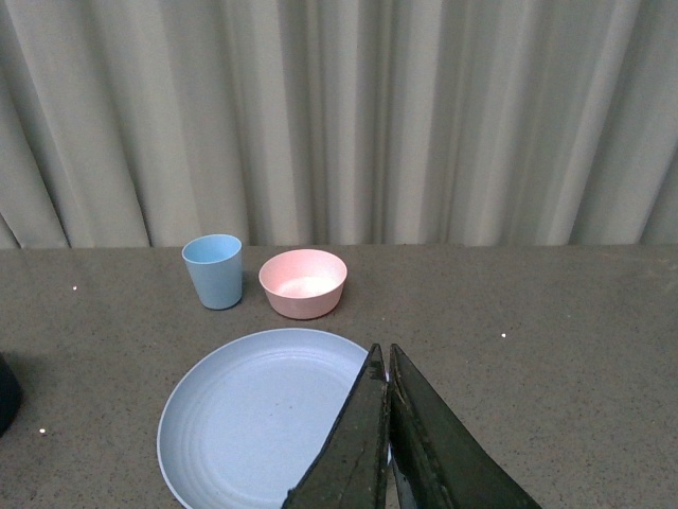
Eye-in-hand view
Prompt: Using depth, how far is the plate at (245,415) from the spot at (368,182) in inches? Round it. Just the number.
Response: 17

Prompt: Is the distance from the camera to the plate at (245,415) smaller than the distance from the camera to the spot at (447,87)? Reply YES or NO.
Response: YES

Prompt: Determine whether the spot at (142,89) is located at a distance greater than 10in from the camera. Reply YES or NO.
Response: YES

